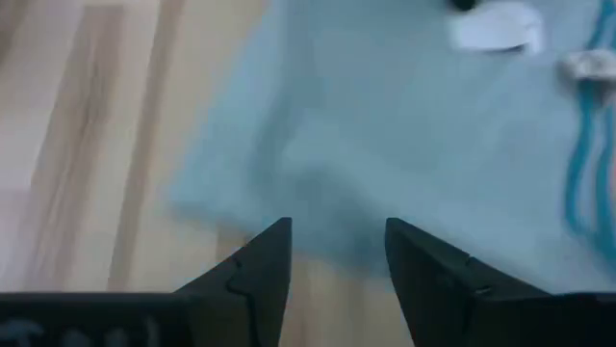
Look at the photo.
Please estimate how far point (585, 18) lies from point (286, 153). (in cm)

Approximately 19.1 cm

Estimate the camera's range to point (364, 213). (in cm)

Approximately 13.9 cm

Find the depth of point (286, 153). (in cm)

Approximately 14.9 cm

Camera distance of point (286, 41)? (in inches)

Approximately 6.7 in

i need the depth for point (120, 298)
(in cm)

Approximately 3.5 cm

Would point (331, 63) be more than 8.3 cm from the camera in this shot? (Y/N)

Y

